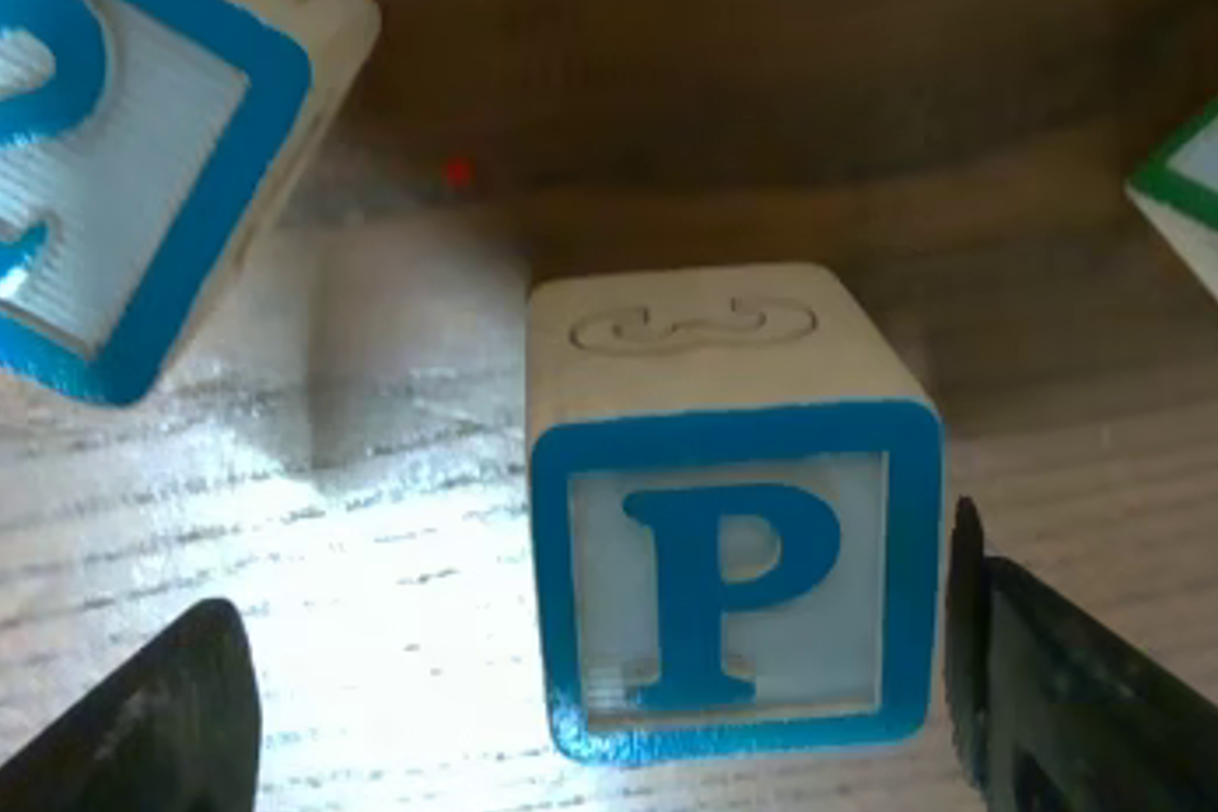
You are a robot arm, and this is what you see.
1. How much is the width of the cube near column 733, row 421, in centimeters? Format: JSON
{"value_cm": 2.9}
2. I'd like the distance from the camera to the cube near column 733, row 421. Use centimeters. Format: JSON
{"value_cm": 7.9}
